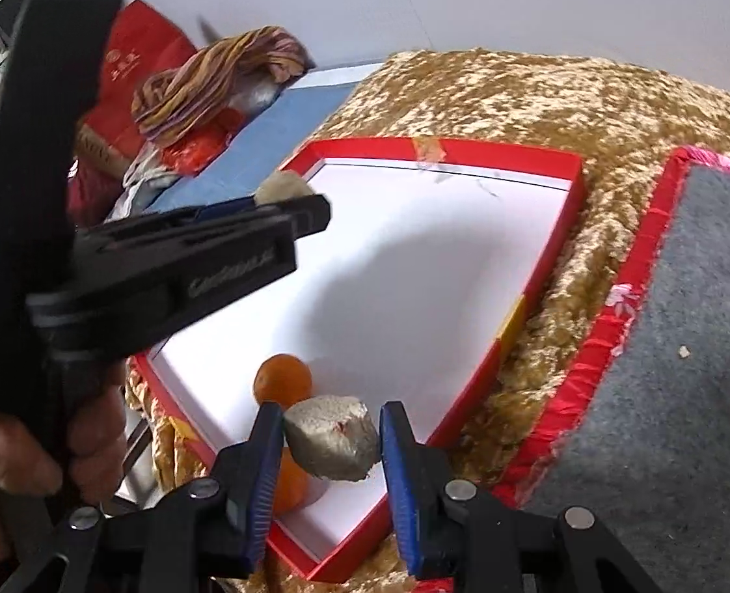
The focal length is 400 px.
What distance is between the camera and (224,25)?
2.229 feet

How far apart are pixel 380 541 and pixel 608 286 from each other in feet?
0.526

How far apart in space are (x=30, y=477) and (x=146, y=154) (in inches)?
26.88

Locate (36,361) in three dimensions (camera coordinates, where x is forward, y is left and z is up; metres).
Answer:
(0.076, 0.083, -0.016)

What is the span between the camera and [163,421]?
0.789ft

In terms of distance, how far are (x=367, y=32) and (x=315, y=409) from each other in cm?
55.5

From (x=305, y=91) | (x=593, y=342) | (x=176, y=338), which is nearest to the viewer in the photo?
(x=593, y=342)

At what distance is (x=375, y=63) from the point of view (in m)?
0.515

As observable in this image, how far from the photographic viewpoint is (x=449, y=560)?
2.40 inches

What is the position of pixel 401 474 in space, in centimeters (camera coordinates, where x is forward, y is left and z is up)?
(8.2, -0.9, -3.9)

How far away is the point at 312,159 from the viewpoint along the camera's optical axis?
0.379m

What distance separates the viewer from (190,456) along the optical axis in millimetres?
222

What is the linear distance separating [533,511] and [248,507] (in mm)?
109

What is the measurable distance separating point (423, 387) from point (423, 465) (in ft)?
0.351

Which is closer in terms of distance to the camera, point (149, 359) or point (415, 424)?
point (415, 424)

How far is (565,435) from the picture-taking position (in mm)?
138

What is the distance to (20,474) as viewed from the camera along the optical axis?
7.8cm

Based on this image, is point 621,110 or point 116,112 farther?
point 116,112

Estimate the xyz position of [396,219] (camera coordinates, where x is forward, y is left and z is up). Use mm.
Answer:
(282, -23, 54)

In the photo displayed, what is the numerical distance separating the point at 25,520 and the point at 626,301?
262mm

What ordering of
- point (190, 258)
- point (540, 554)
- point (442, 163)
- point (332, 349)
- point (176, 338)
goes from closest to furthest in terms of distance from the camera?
point (540, 554) < point (190, 258) < point (332, 349) < point (442, 163) < point (176, 338)

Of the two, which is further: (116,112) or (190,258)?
(116,112)

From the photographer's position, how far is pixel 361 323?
23.4cm
